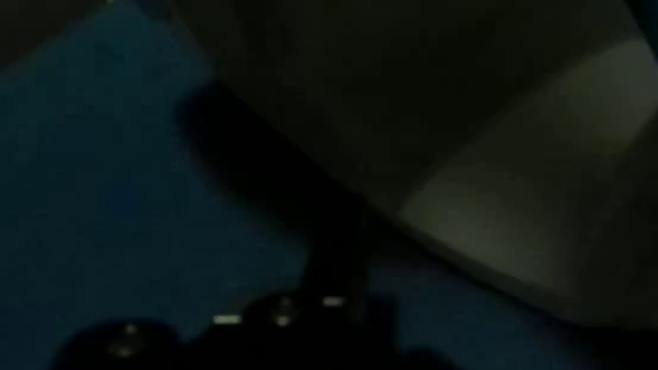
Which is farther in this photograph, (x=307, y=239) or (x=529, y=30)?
(x=307, y=239)

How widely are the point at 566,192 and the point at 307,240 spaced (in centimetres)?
6.1

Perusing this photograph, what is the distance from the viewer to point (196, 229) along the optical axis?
0.680 ft

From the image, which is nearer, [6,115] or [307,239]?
[307,239]

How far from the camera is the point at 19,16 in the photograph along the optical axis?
0.269 meters

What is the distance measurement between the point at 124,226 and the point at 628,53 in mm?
120

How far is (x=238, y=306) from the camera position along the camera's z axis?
0.196m

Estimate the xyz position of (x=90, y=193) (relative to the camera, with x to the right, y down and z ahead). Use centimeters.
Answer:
(-5.6, 0.2, 21.7)

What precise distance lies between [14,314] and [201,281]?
4.1 cm

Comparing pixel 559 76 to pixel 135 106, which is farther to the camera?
pixel 135 106

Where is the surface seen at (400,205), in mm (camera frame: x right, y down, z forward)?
(15, 4, 185)

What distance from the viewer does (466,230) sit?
0.179 m

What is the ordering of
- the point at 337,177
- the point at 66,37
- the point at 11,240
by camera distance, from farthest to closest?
the point at 66,37 → the point at 11,240 → the point at 337,177

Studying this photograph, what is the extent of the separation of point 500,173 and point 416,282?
0.103ft

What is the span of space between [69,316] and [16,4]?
114mm

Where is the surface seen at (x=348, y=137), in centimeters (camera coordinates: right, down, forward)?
(0.4, -1.0, 18.4)

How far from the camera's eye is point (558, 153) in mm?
173

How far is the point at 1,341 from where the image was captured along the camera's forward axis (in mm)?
203

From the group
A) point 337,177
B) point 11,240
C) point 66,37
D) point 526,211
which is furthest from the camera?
point 66,37

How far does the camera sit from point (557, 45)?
0.178 metres

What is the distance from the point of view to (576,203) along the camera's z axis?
169 millimetres

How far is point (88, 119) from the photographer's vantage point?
0.749 ft

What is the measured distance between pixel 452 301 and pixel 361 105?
46mm
